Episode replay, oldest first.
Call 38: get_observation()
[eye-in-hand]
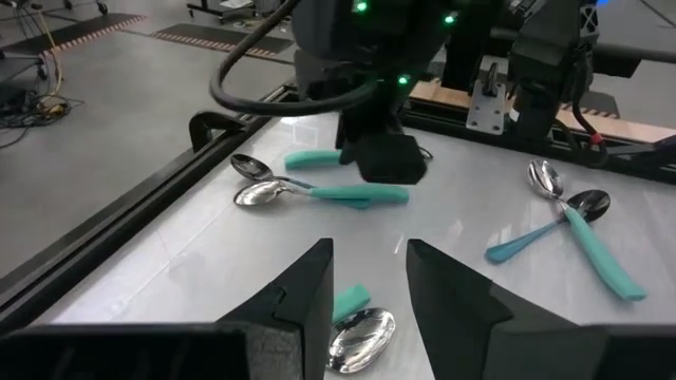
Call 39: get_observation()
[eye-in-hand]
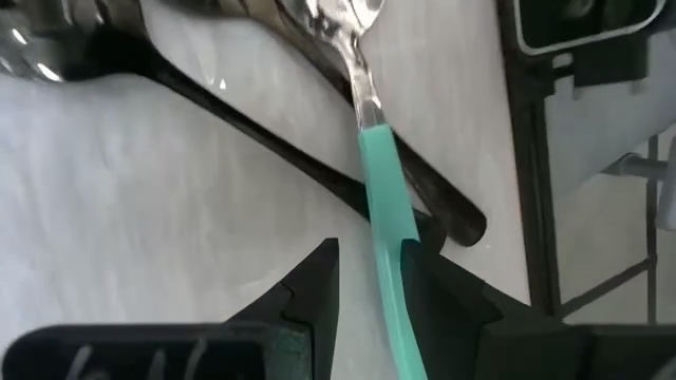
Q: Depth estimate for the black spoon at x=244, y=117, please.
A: around 4.1 inches
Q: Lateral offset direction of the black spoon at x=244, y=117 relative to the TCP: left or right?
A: left
